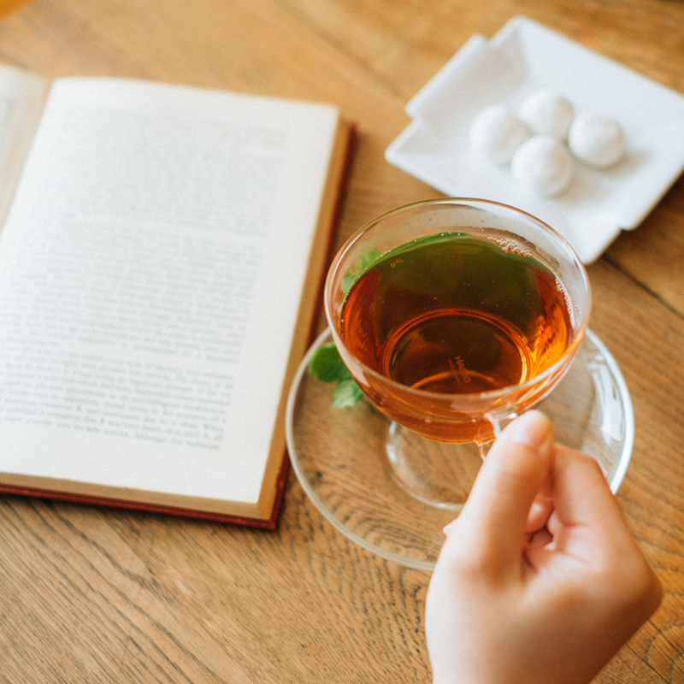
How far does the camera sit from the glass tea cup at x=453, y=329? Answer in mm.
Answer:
Maybe 356 mm.
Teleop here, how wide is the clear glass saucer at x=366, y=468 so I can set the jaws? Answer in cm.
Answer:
Looks like 14 cm.
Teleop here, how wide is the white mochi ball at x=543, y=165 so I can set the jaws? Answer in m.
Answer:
My estimate is 0.03 m.
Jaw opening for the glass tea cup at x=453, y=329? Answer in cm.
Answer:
About 10 cm across.
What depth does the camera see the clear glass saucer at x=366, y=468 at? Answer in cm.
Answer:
I'd say 38 cm.
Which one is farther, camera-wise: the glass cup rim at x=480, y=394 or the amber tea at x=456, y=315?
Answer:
The amber tea is the more distant one.
